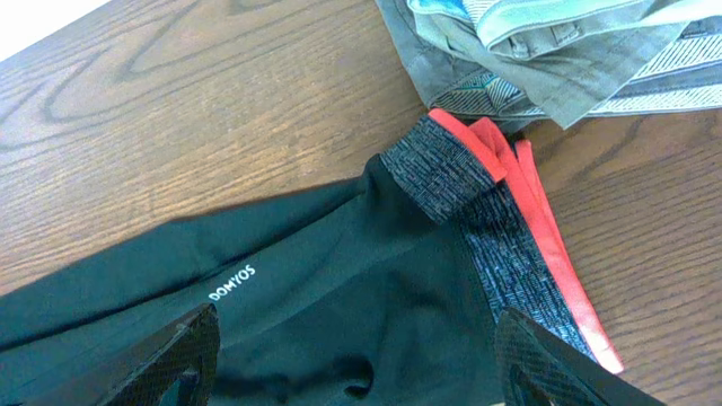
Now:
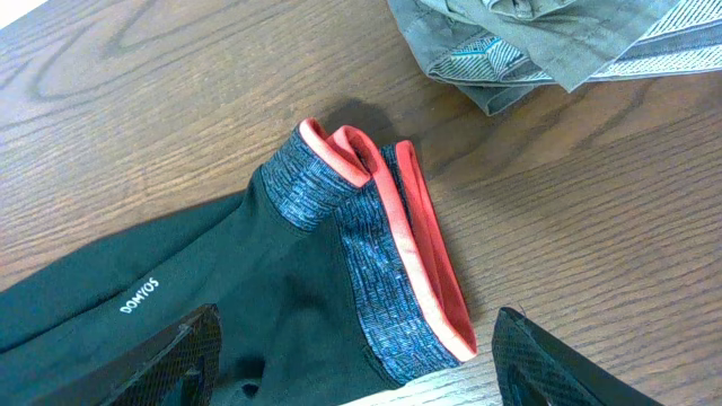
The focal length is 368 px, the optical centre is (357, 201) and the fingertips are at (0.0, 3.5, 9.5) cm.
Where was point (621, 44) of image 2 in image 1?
[612, 85]
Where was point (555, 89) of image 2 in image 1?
[550, 124]
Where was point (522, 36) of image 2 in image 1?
[520, 76]
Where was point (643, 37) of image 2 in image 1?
[634, 77]
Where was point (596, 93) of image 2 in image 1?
[590, 127]
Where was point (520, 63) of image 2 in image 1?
[518, 99]
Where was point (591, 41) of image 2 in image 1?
[585, 81]
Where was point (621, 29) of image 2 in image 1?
[612, 71]
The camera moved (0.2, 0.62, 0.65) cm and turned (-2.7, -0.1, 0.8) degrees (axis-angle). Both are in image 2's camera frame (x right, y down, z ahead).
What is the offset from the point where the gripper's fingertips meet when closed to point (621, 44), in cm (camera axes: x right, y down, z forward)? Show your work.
Match in image 1: (612, 85)
Lens distortion: small
Corrected for the turn = (612, 85) rotated by (2.7, 0.1, -0.8) degrees = (615, 62)
Parallax in y = 62 - 44 = 18 px
Pixels from centre = 62 - 201 = -139 px
Depth = (focal length * move down - pixels from centre * move ahead) / parallax = (368 * 0.62 - (-139) * 0.65) / 18 = (228.16 - (-90.35)) / 18 = 318.51 / 18 = 17.7 cm
Right of the camera ≈ 12.9 cm
Down from the camera ≈ -7.7 cm
From the fingertips = (right, down, depth) - fingertips = (12.9, -7.7, 17.7) - (0.0, 3.5, 9.5) = (12.9, -11.2, 8.2) cm
Would the fingertips close on that exact spot? no
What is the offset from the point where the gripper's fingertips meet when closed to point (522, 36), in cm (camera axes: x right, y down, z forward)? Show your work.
Match in image 1: (520, 76)
Lens distortion: small
Corrected for the turn = (520, 76) rotated by (2.7, 0.1, -0.8) degrees = (522, 54)
Parallax in y = 54 - 36 = 18 px
Pixels from centre = 54 - 201 = -147 px
Depth = (focal length * move down - pixels from centre * move ahead) / parallax = (368 * 0.62 - (-147) * 0.65) / 18 = (228.16 - (-95.55)) / 18 = 323.71 / 18 = 18.0 cm
Right of the camera ≈ 8.2 cm
Down from the camera ≈ -8.2 cm
From the fingertips = (right, down, depth) - fingertips = (8.2, -8.2, 18.0) - (0.0, 3.5, 9.5) = (8.2, -11.7, 8.5) cm
Would the fingertips close on that exact spot? no
